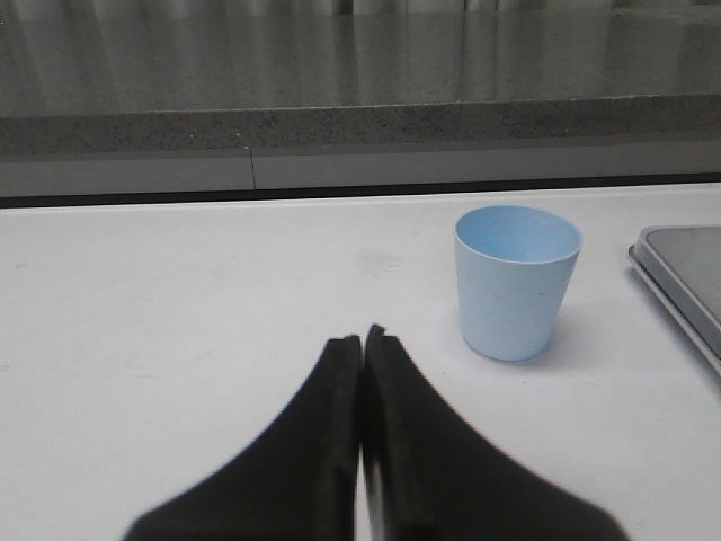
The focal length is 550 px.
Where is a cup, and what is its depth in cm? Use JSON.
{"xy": [515, 283], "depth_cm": 32.2}
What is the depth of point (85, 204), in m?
0.58
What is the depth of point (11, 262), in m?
0.47
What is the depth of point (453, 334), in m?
0.39
